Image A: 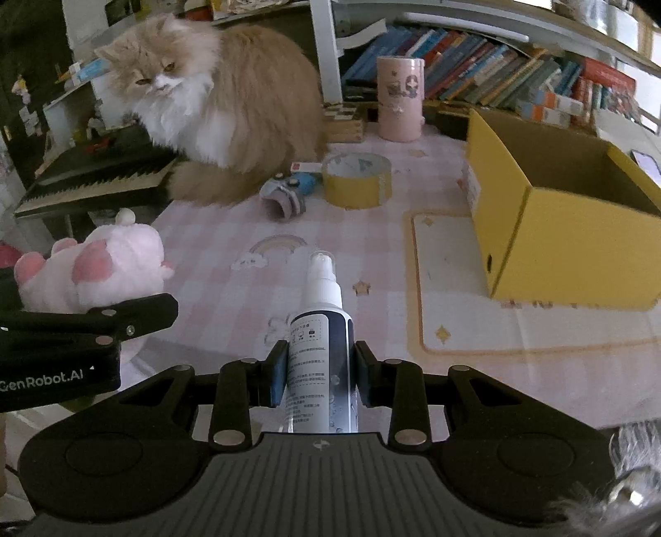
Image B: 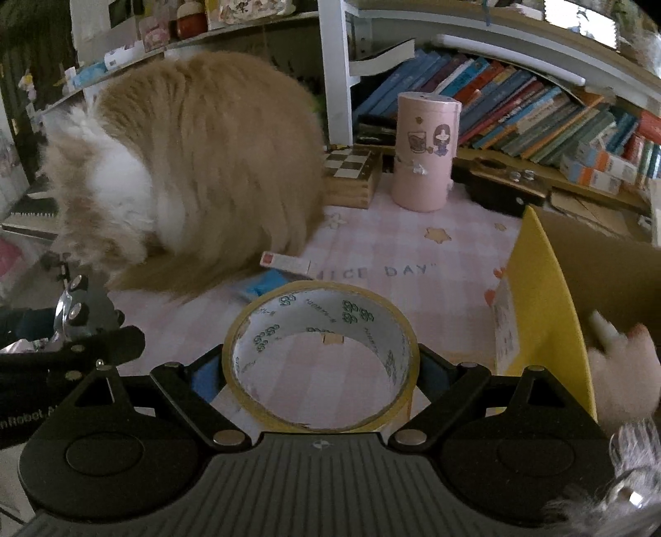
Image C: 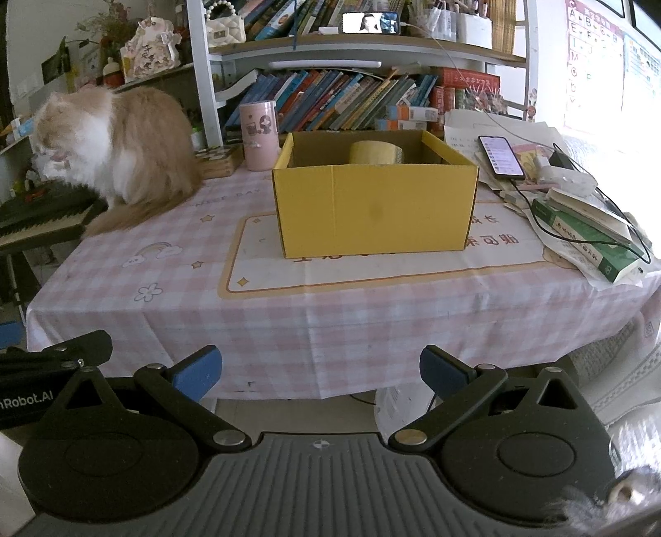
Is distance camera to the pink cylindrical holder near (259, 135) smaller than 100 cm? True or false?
true
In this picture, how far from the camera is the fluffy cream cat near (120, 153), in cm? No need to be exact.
47 cm
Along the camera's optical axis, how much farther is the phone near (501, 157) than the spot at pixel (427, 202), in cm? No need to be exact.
22 cm
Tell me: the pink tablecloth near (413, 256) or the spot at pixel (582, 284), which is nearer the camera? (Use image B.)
the spot at pixel (582, 284)
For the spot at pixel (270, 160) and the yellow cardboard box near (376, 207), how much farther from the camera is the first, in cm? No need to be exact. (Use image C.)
34 cm
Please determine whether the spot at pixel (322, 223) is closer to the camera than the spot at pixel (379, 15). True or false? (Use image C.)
true
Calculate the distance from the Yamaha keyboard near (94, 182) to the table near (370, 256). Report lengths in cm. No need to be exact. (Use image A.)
73 cm
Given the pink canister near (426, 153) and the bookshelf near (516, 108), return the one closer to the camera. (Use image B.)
the pink canister
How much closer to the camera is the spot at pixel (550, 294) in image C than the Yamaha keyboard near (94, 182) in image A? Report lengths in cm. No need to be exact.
29 cm
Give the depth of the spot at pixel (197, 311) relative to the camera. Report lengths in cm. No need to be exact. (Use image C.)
33 cm
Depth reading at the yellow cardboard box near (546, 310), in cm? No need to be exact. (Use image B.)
16 cm
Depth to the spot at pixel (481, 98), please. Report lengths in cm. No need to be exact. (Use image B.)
46 cm
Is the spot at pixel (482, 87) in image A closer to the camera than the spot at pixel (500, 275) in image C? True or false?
false
